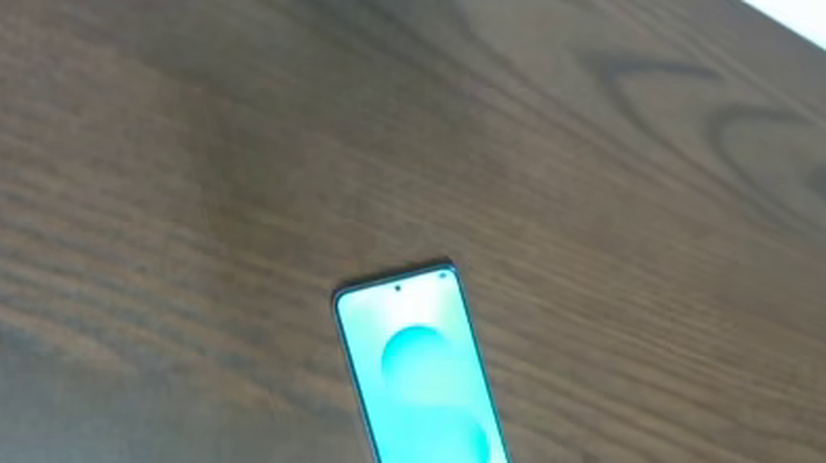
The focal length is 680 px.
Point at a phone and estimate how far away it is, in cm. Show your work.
Location: (401, 313)
Opposite edges: (368, 429), (489, 395)
Span in the image = sqrt((489 - 368)**2 + (429 - 395)**2) = 126 px
Real span ~ 6.7 cm
Depth = focal length * real span / span in the image = 680 * 6.7 / 126 = 36.2 cm
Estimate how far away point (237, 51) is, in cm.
33.8
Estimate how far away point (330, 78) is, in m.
0.36
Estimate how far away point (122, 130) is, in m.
0.31
